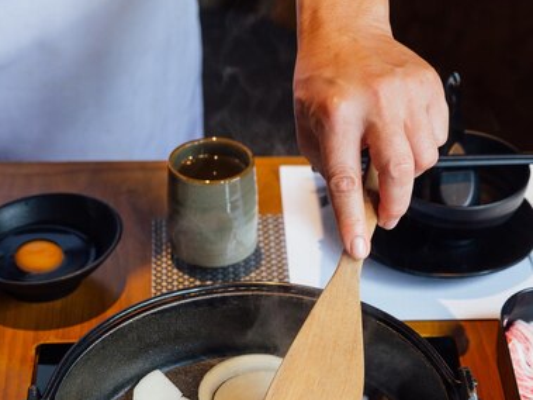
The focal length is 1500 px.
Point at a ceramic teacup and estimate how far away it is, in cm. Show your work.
Pixel: (213, 202)
Opposite edges: (211, 137), (214, 266)
Size in pixels = sqrt((214 - 211)^2 + (266 - 137)^2) = 129 px
Real size: about 9.0 cm
Depth = focal length * real size / size in pixels = 1500 * 9.0 / 129 = 104.7 cm
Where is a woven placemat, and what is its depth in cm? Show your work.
Pixel: (236, 272)
Opposite edges: (151, 269), (286, 252)
Size in pixels = sqrt((286 - 151)^2 + (269 - 252)^2) = 136 px
Real size: about 9.8 cm
Depth = focal length * real size / size in pixels = 1500 * 9.8 / 136 = 108.1 cm
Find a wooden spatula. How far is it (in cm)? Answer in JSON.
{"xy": [321, 365], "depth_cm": 91.0}
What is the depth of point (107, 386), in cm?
97.4
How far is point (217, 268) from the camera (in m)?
1.072
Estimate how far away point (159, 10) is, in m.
1.183
